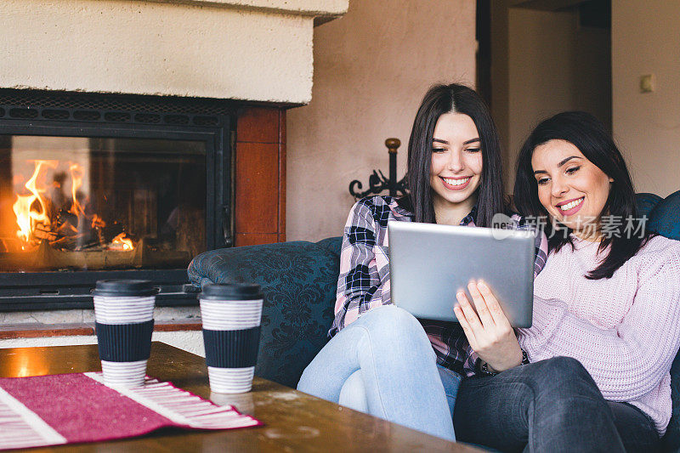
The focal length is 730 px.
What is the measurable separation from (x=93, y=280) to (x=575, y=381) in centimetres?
171

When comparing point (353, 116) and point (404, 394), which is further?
point (353, 116)

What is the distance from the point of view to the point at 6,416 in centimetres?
79

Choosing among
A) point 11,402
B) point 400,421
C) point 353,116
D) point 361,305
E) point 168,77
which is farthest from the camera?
point 353,116

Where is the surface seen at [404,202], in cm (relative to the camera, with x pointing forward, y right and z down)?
(175, 15, -6)

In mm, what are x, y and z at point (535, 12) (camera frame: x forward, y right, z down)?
(4988, 1343, -1469)

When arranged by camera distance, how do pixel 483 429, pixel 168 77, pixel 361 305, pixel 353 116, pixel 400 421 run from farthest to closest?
pixel 353 116, pixel 168 77, pixel 361 305, pixel 483 429, pixel 400 421

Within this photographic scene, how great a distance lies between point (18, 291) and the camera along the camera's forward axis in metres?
2.29

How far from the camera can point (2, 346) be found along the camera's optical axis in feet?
6.93

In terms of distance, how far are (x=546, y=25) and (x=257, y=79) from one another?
329 centimetres

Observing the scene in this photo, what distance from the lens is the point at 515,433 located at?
122 centimetres

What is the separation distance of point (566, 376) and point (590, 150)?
640 millimetres

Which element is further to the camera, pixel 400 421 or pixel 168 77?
pixel 168 77

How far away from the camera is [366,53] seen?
3.09 metres

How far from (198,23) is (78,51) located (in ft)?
1.22

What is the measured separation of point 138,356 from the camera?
94 cm

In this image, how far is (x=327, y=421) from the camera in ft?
2.67

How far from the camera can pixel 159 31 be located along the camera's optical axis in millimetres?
2252

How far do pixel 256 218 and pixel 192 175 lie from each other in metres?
0.26

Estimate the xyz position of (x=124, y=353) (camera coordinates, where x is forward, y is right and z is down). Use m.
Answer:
(0.94, -0.28, 0.16)

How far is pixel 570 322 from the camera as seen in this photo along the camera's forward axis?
138cm

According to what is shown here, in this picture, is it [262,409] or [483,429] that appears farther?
[483,429]

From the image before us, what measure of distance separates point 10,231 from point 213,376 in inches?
66.7
